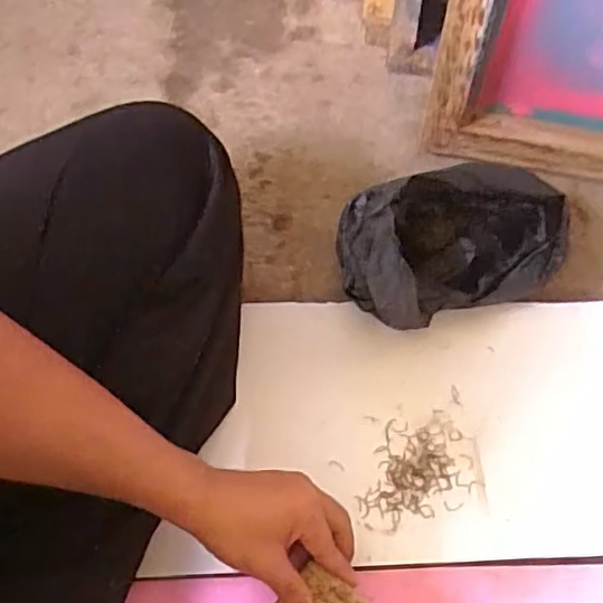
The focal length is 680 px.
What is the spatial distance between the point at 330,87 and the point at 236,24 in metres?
0.139

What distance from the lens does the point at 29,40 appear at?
0.767 meters

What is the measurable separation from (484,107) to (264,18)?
28.4cm

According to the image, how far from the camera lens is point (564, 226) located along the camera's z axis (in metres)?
0.602

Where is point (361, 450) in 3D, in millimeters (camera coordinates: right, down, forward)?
(52, 133, 586)

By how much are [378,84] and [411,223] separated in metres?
0.236

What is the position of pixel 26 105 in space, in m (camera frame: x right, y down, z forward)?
(-0.290, -0.202, 0.723)

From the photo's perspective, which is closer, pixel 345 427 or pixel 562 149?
pixel 345 427

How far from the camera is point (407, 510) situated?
565mm

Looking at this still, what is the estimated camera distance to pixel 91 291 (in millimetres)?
549

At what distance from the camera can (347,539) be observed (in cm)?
52.5

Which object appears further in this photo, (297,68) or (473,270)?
(297,68)

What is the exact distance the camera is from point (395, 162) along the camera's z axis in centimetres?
72.9

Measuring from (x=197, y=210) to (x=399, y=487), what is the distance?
0.289m

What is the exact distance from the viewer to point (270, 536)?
1.577ft

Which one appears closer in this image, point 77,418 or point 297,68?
point 77,418

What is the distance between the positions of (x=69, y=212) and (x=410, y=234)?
0.940 feet

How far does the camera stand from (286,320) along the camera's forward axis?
24.31 inches

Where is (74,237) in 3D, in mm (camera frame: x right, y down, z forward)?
(-182, -49, 543)

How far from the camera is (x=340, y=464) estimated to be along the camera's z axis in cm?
58.0

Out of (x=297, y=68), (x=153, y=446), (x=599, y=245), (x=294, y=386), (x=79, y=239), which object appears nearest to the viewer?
(x=153, y=446)

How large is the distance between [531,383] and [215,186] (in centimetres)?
32.9

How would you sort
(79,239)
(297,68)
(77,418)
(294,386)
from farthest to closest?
(297,68), (294,386), (79,239), (77,418)
